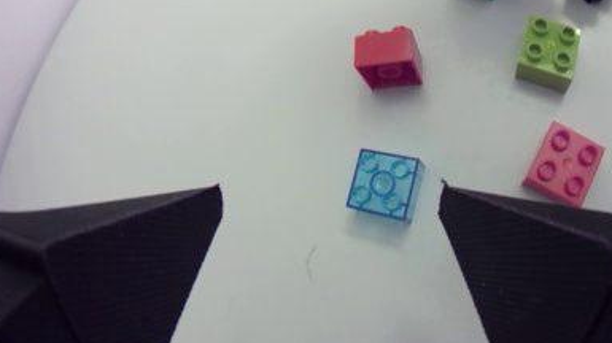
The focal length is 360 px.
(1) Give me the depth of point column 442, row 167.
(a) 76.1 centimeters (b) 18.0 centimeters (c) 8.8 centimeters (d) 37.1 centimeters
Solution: (b) 18.0 centimeters
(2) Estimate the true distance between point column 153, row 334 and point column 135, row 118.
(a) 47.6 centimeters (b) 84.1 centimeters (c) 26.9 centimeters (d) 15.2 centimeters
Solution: (c) 26.9 centimeters
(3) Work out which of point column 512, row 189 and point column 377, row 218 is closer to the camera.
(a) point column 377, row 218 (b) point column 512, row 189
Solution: (b) point column 512, row 189
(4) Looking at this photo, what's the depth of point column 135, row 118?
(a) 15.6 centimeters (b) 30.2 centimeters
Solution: (b) 30.2 centimeters
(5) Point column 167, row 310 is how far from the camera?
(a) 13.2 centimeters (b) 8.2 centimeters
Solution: (b) 8.2 centimeters
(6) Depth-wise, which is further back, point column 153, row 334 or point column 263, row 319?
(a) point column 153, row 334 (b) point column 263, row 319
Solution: (b) point column 263, row 319
